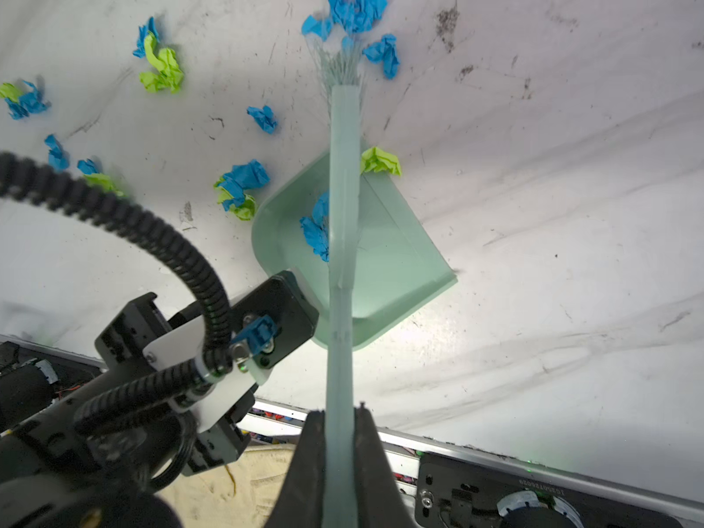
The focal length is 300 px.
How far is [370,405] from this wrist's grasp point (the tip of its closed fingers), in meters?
0.214

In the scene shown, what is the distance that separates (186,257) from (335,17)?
23.1 centimetres

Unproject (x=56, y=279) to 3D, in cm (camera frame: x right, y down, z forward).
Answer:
(-38.5, 1.8, 36.4)

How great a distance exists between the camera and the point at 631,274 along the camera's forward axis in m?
0.225

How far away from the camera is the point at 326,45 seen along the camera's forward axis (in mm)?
239

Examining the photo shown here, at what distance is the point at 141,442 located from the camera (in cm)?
13.8

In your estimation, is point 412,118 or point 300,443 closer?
point 300,443

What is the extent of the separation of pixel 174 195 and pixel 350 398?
300mm

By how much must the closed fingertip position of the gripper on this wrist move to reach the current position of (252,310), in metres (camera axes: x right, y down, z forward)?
(-0.038, -0.029, 0.034)

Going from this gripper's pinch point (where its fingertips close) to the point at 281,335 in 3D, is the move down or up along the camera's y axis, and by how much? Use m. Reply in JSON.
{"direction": "up", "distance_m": 0.018}

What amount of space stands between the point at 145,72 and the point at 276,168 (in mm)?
152

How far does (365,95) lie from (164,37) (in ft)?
0.674

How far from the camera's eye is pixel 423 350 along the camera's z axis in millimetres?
271

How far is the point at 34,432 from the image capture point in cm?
12.0

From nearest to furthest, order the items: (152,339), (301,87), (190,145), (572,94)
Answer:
(152,339), (572,94), (301,87), (190,145)

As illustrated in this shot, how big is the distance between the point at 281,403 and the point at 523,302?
24.9 cm

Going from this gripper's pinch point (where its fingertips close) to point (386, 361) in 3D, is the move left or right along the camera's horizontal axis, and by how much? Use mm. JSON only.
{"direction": "right", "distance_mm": 38}

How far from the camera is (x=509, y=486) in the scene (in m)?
0.274

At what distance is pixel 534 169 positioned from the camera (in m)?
0.225

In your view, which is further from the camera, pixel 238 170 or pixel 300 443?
pixel 238 170

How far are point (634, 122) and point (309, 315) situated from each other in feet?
0.810

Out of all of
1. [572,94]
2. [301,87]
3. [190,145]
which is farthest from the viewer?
[190,145]

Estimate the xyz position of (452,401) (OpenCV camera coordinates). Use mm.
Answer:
(89, 115, 274)

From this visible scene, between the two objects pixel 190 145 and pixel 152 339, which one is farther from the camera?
pixel 190 145

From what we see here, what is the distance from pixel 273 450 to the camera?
1.038 ft

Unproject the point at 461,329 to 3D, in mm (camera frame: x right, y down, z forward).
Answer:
(92, 52, 260)

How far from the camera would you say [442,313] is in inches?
10.25
